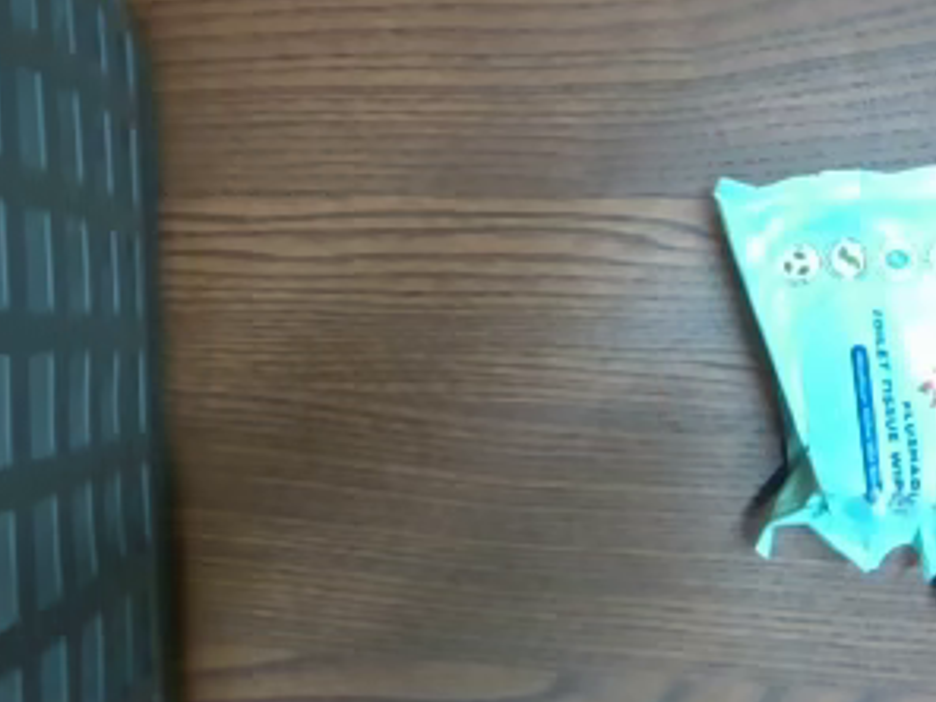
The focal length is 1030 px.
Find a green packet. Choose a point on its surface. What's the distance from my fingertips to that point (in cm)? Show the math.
Where the fingertips would meet: pixel (449, 661), depth: about 9.5 cm
Green packet: pixel (852, 241), depth: about 32.4 cm
Forward = object depth - fingertip depth = 32.4 - 9.5 = 22.9 cm
Right of the fingertips: about 12.5 cm
Down from the fingertips: about -5.2 cm
Straight-line distance = sqrt(forward^2 + right^2 + down^2) = sqrt(22.9^2 + 12.5^2 + (-5.2)^2) = 26.6 cm
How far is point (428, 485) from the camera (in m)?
0.362
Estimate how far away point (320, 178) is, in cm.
37.1
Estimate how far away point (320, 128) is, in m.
0.371
